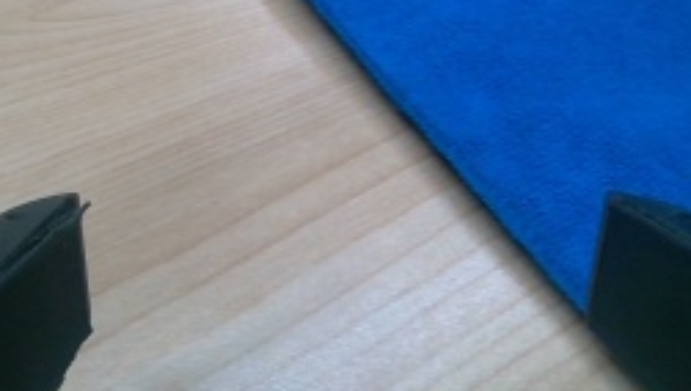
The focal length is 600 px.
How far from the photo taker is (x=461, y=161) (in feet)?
0.531

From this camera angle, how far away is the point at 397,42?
0.186 meters

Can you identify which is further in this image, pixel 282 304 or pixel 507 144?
pixel 507 144

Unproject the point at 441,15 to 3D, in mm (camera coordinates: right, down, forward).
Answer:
(30, -58, 195)

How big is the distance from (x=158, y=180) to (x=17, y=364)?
8.8cm

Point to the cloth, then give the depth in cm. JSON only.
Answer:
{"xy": [582, 23], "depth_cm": 19.7}

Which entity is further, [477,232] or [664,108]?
[664,108]

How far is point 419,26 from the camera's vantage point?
0.191m

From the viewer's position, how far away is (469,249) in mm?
152

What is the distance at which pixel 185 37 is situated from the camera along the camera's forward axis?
18.5cm

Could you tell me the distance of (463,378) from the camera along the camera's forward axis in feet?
0.440

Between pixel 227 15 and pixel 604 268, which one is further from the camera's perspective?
pixel 227 15

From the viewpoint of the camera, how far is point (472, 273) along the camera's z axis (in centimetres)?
14.8

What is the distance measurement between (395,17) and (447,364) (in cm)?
11.0

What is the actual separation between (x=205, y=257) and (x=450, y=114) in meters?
0.079

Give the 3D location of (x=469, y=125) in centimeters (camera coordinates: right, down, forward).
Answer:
(3.3, -1.9, 16.9)

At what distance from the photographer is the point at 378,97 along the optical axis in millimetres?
177
